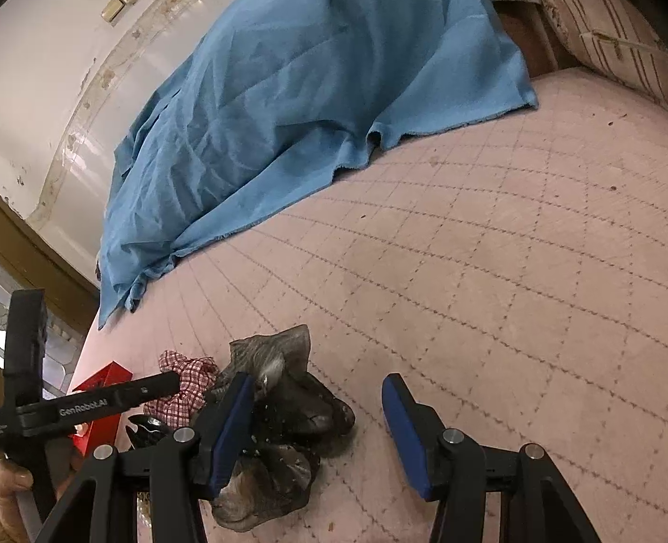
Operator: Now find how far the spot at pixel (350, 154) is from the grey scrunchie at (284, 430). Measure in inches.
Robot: 12.4 in
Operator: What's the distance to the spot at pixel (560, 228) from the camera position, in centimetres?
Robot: 13.6 cm
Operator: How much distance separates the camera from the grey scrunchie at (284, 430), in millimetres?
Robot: 112 mm
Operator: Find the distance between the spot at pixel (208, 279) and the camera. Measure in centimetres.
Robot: 35.6 cm
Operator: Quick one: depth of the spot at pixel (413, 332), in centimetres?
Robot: 15.3 cm
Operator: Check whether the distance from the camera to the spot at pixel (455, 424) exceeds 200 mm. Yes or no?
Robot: no
